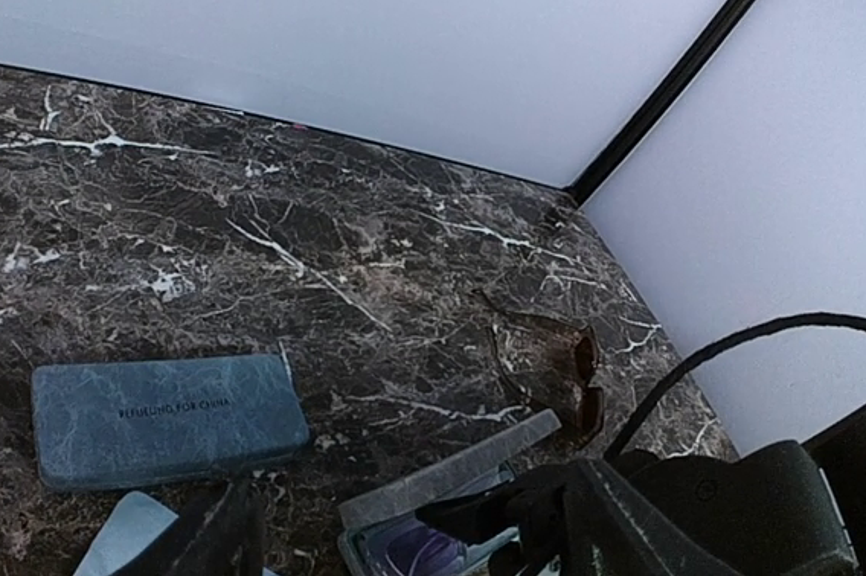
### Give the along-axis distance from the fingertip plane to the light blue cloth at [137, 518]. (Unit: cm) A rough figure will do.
approx. 8cm

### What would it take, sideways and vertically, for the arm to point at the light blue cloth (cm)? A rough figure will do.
15cm left, then 16cm down

